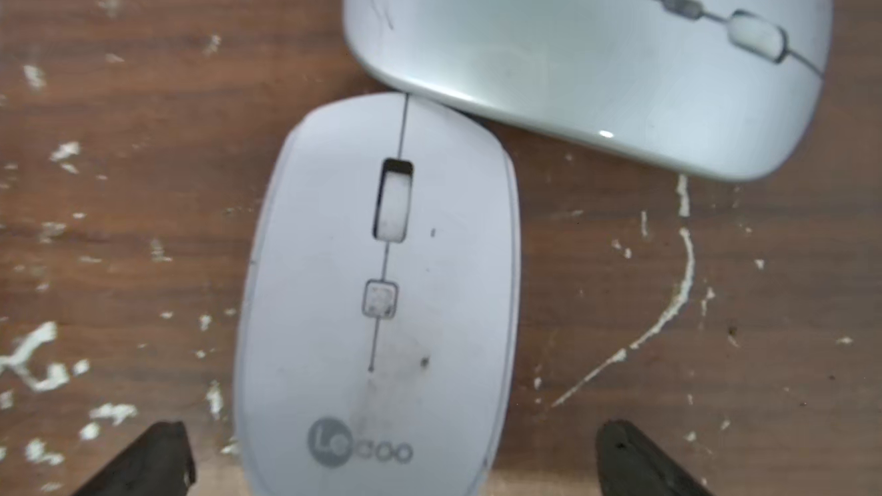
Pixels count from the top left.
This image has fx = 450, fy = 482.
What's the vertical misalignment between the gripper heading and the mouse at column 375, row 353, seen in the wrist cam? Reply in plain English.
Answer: Around 2.3cm up, I think.
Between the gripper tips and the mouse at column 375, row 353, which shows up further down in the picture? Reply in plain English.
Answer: The gripper tips are further down in the picture.
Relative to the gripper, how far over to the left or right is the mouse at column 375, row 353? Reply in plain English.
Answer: For the mouse at column 375, row 353: 0.2cm left.
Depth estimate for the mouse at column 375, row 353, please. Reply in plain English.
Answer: The mouse at column 375, row 353 sits about 8.9cm away.
